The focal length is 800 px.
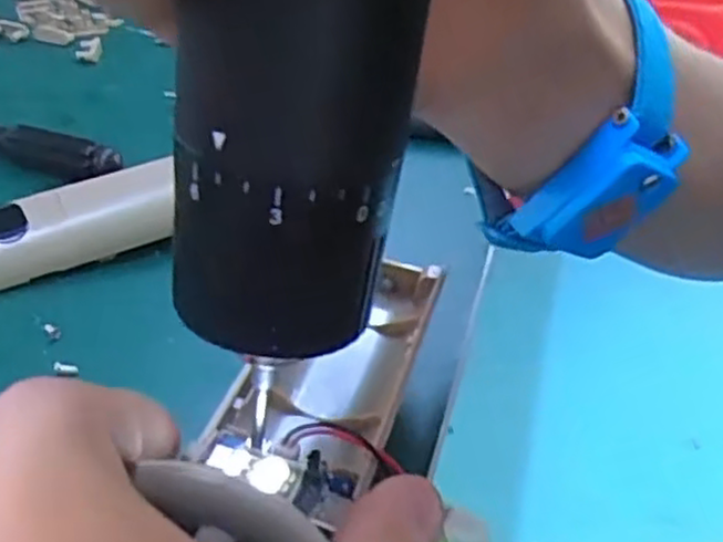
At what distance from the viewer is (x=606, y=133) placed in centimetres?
19.6

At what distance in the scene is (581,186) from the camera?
0.652 feet

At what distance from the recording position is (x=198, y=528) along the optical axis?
124mm

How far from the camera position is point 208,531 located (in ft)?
0.406

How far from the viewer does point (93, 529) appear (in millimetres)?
80
